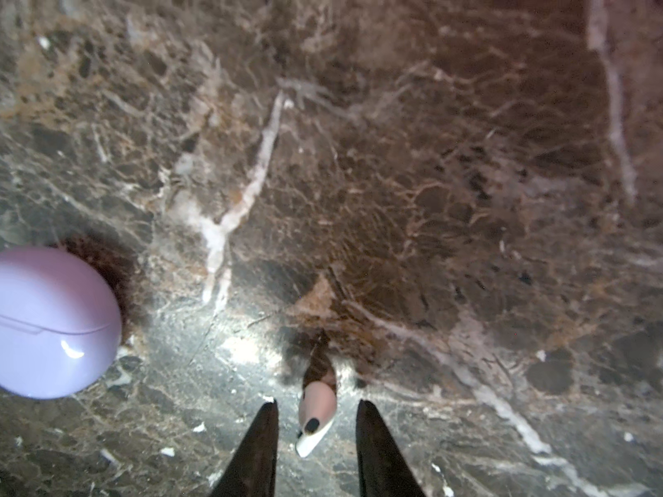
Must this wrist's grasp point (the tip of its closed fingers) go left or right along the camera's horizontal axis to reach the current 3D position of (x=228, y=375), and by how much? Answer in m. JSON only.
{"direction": "left", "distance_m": 0.033}

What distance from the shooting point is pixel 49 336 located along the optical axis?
0.08 metres

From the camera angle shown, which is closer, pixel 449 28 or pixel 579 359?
pixel 449 28

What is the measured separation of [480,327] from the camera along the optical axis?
0.10 m

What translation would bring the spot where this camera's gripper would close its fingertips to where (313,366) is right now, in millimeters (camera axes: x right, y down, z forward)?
(0, -12, 11)

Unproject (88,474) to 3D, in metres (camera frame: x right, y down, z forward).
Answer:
(-0.113, 0.098, 0.119)

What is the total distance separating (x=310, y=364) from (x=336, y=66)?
0.304ft

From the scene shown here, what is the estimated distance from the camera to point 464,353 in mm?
100

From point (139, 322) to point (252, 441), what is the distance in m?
0.06

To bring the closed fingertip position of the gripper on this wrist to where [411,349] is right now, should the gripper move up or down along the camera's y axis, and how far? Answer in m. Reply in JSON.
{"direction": "up", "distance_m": 0.019}

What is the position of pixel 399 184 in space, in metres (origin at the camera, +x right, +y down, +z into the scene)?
(0.021, -0.018, 0.088)

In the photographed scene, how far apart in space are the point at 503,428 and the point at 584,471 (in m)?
0.04

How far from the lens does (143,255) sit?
95 mm

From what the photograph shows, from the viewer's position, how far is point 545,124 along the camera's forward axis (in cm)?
8.4

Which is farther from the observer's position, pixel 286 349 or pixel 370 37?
pixel 286 349

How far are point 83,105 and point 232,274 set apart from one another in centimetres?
6.8

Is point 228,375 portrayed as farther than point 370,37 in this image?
Yes

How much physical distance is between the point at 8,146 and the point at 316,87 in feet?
0.34

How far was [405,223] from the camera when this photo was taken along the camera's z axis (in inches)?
3.58

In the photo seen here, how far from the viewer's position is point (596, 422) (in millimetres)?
105

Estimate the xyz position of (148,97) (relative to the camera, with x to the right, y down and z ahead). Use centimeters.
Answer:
(-5.7, -4.3, 8.4)

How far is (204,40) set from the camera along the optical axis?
8.1 cm

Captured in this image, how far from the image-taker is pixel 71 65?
0.270 ft

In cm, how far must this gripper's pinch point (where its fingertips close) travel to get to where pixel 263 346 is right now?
2.8

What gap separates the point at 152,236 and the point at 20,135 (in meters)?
0.05
